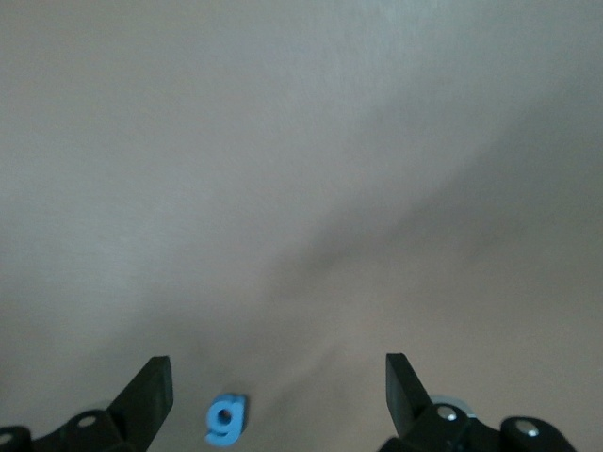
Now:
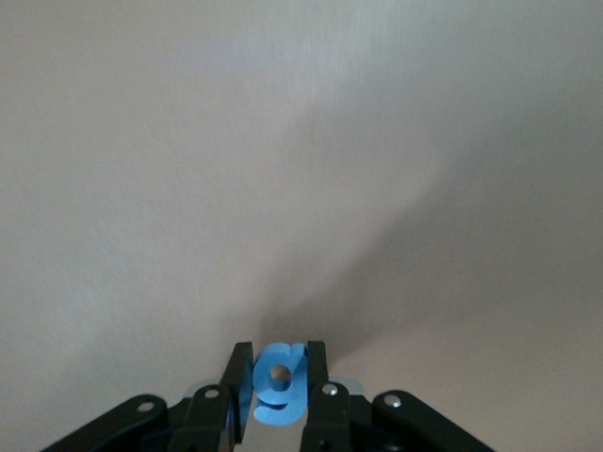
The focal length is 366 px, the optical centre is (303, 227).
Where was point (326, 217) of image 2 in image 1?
[277, 295]
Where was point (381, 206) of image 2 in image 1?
[315, 290]
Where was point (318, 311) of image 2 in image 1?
[266, 356]
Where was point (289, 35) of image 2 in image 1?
[262, 170]
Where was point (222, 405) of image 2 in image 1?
on the gripper
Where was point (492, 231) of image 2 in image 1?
[391, 314]
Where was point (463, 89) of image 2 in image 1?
[379, 217]
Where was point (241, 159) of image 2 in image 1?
[222, 251]
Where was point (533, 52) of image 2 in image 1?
[431, 195]
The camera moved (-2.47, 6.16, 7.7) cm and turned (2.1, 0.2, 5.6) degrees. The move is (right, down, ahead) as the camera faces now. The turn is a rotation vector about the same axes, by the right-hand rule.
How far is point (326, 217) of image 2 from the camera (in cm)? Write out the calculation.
Match in image 1: (277, 295)
Lens distortion: small
With the camera's turn undone = (277, 295) rotated by (-2.1, -0.2, -5.6) degrees = (283, 311)
Disparity in y = 311 - 217 = 94 px
Pixels from centre = 311 - 227 = 84 px
Depth = (focal length * move down - pixels from centre * move ahead) / disparity = (366 * 6.16 - 84 * 7.7) / 94 = (2254.56 - 646.8) / 94 = 1607.76 / 94 = 17.1 cm
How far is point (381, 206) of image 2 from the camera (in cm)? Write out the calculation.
Match in image 1: (315, 290)
Lens distortion: small
With the camera's turn undone = (315, 290) rotated by (-2.1, -0.2, -5.6) degrees = (321, 302)
Disparity in y = 302 - 206 = 96 px
Pixels from centre = 302 - 227 = 75 px
Depth = (focal length * move down - pixels from centre * move ahead) / disparity = (366 * 6.16 - 75 * 7.7) / 96 = (2254.56 - 577.5) / 96 = 1677.06 / 96 = 17.5 cm
